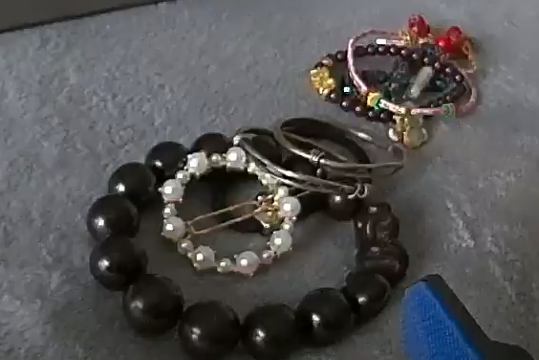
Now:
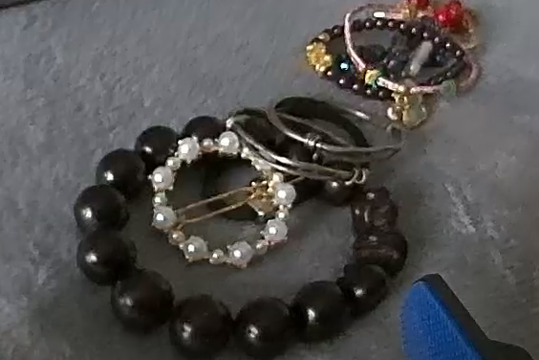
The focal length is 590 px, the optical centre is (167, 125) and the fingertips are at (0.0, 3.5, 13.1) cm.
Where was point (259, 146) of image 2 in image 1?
[266, 160]
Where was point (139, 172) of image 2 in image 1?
[149, 185]
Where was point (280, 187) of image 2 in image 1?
[285, 200]
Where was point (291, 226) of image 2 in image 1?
[296, 238]
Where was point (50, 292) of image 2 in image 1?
[63, 296]
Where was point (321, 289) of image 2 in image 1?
[326, 296]
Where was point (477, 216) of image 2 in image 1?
[477, 231]
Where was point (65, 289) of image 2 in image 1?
[78, 294]
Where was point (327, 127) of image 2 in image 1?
[330, 146]
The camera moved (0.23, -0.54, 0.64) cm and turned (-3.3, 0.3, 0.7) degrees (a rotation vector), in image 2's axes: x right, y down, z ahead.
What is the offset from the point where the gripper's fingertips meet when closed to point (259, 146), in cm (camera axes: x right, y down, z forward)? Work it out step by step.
Same point in image 1: (266, 160)
Lens distortion: small
Corrected for the turn = (266, 160) rotated by (3.3, -0.3, -0.7) degrees = (263, 125)
Disparity in y = 125 - 146 = -21 px
Pixels from centre = 125 - 125 = 0 px
Depth = (focal length · move down - pixels from centre · move ahead) / disparity = (590 · (-0.54) - 0 · 0.64) / (-21) = (-318.6 - 0) / (-21) = -318.6 / (-21) = 15.2 cm
Right of the camera = (x - centre x) · depth / focal length = (259 - 167) · 15.2 / 590 = 2.4 cm
Down from the camera = (y - centre y) · depth / focal length = (146 - 125) · 15.2 / 590 = 0.5 cm
Offset = (right, down, depth) - fingertips = (2.4, 0.5, 15.2) - (0.0, 3.5, 13.1) = (2.4, -3.0, 2.1) cm
Between the fingers? no
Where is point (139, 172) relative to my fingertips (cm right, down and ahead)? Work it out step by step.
Same point in image 1: (149, 185)
Lens distortion: small
Corrected for the turn = (149, 185) rotated by (3.3, -0.3, -0.7) degrees = (147, 151)
Disparity in y = 151 - 172 = -21 px
Pixels from centre = 151 - 125 = 26 px
Depth = (focal length · move down - pixels from centre · move ahead) / disparity = (590 · (-0.54) - 26 · 0.64) / (-21) = (-318.6 - 16.64) / (-21) = -335.24 / (-21) = 16.0 cm
Right of the camera = (x - centre x) · depth / focal length = (139 - 167) · 16.0 / 590 = -0.8 cm
Down from the camera = (y - centre y) · depth / focal length = (172 - 125) · 16.0 / 590 = 1.3 cm
Offset = (right, down, depth) - fingertips = (-0.8, 1.3, 16.0) - (0.0, 3.5, 13.1) = (-0.8, -2.2, 2.9) cm
Between the fingers? no
